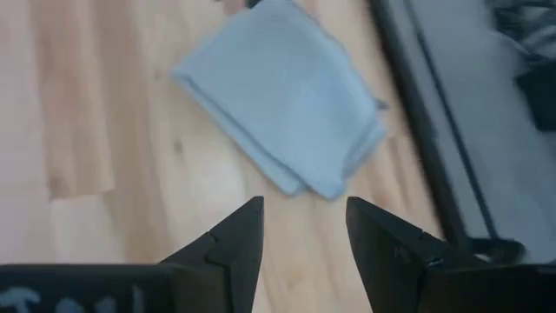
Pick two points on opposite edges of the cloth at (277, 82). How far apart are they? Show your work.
Real size ≈ 22.1 cm
Edges: (225, 27), (356, 167)
Size in the image = sqrt((356 - 225)^2 + (167 - 27)^2) = 192 px
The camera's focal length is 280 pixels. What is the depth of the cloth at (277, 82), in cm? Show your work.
Distance = focal length * real size / size in the image = 280 * 22.1 / 192 = 32.2 cm
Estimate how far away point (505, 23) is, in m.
2.350
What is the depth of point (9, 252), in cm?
20.1
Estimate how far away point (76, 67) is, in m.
0.248
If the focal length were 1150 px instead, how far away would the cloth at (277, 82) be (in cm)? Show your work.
Distance = focal length * real size / size in the image = 1150 * 22.1 / 192 = 132.4 cm
